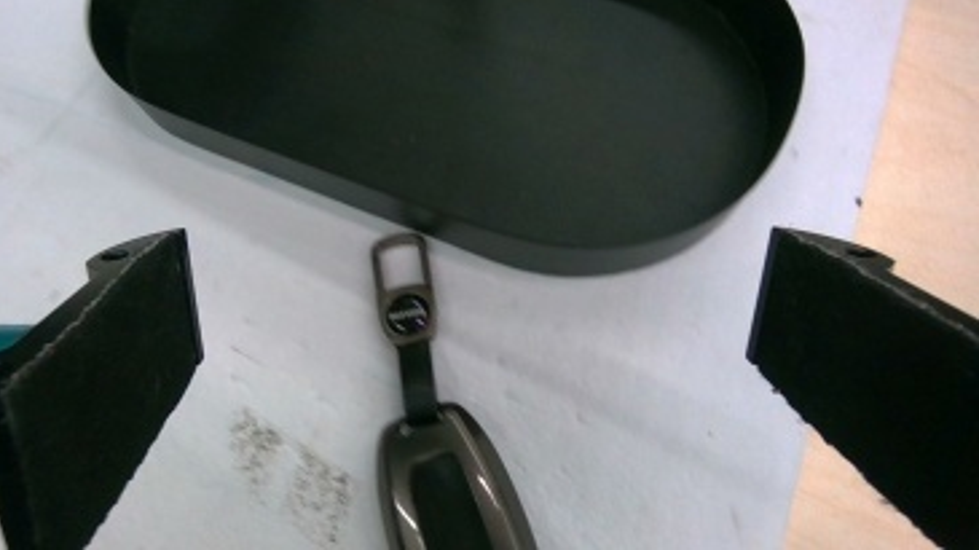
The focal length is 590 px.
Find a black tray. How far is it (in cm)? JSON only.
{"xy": [510, 73], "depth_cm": 24.6}
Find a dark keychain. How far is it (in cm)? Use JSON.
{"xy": [446, 495], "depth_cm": 17.3}
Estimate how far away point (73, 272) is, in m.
0.24
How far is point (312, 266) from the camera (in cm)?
22.7
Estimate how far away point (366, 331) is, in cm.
21.4
